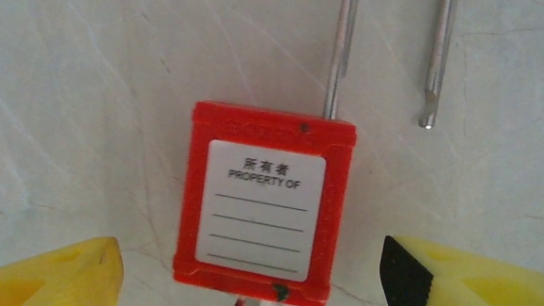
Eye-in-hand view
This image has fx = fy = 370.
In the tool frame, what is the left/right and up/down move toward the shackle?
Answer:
You'd go 2.6 centimetres right and 5.1 centimetres up.
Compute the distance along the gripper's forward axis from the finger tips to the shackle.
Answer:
Close to 3.4 centimetres.
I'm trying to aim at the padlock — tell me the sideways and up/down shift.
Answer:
0.3 centimetres right and 2.1 centimetres up to line up with the padlock.
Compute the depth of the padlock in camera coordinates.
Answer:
Roughly 8.6 centimetres.
